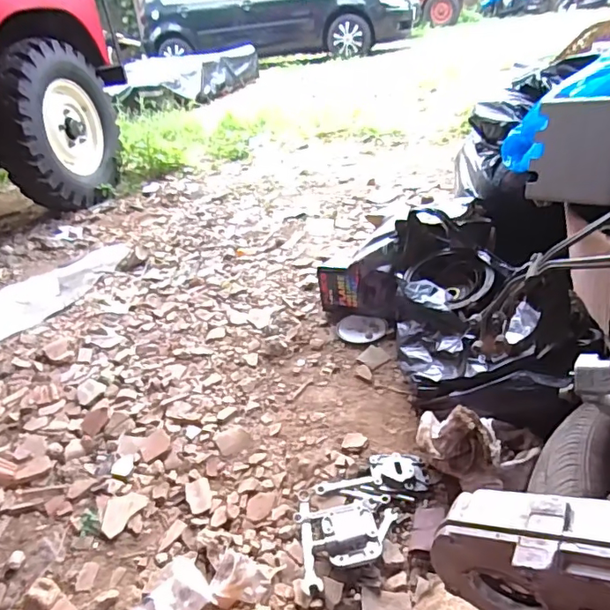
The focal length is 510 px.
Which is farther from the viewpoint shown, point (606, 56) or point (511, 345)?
point (606, 56)

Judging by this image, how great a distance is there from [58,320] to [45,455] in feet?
2.051

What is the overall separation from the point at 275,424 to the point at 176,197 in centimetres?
167.5

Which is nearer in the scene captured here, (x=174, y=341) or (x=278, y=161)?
(x=174, y=341)

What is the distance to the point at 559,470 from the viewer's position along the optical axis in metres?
0.773

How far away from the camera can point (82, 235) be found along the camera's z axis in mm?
2236

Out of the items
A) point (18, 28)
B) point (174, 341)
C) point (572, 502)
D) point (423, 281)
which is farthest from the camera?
point (18, 28)

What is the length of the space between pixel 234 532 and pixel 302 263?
1024 mm

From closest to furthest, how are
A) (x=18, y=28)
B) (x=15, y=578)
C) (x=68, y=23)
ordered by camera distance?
(x=15, y=578) < (x=18, y=28) < (x=68, y=23)

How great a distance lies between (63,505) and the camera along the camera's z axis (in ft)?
3.328

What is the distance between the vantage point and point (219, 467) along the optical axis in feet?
3.479

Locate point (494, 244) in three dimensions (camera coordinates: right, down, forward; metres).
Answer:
(0.511, -0.162, 1.368)

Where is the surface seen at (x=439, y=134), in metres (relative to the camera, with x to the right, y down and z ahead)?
(0.724, -0.919, 2.741)

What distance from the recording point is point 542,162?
3.444 feet

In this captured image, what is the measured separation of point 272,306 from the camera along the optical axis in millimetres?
1545

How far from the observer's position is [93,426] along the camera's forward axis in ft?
3.875

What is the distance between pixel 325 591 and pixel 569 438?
458 mm

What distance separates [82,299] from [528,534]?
1.628 m

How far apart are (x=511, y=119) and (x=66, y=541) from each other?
1.434 meters

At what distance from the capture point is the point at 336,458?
1038 mm

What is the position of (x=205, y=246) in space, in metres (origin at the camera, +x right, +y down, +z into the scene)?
(-0.392, -0.231, 2.008)

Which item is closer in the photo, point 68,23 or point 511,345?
point 511,345

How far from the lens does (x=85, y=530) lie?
37.58 inches
